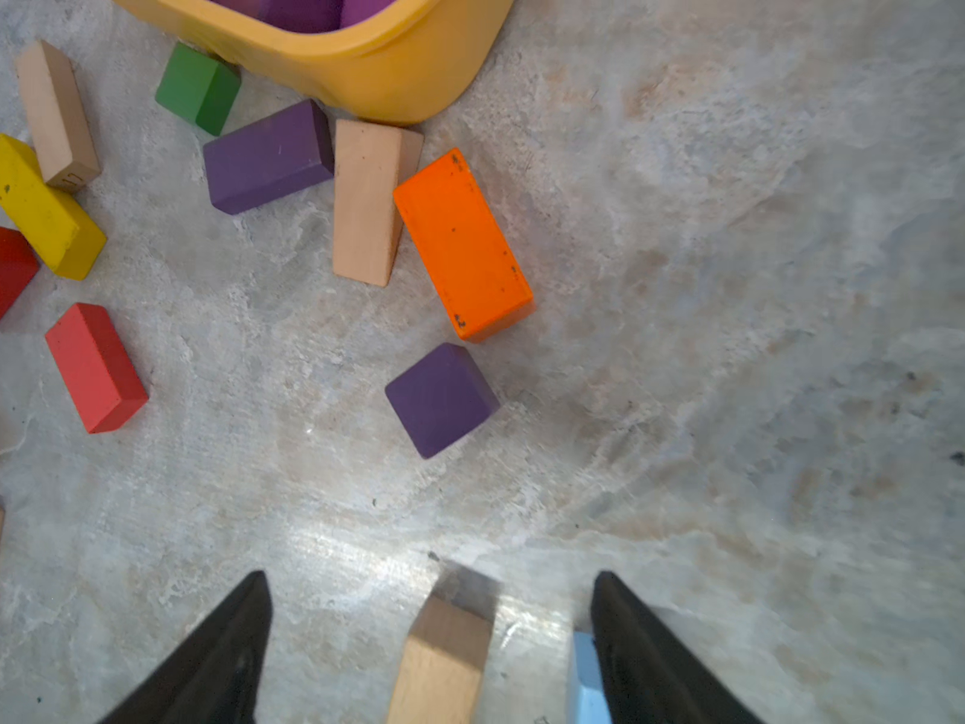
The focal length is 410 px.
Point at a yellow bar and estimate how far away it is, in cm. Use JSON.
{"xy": [40, 207], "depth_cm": 22.7}
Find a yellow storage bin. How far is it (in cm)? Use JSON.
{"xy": [388, 69], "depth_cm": 13.9}
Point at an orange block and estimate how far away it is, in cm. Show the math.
Location: (461, 244)
Edge pixels: (425, 266), (499, 228)
Span in the image = sqrt((499 - 425)^2 + (266 - 228)^2) = 83 px
Physical span: about 3.0 cm
Depth = focal length * physical span / span in the image = 410 * 3.0 / 83 = 14.8 cm
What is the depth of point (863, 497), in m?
0.14
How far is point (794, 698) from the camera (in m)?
0.15
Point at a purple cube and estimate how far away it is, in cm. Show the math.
Location: (438, 398)
Edge pixels: (417, 362), (465, 435)
Span in the image = sqrt((465 - 417)^2 + (435 - 362)^2) = 87 px
Physical span: about 3.1 cm
Depth = focal length * physical span / span in the image = 410 * 3.1 / 87 = 14.6 cm
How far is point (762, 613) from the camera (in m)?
0.15
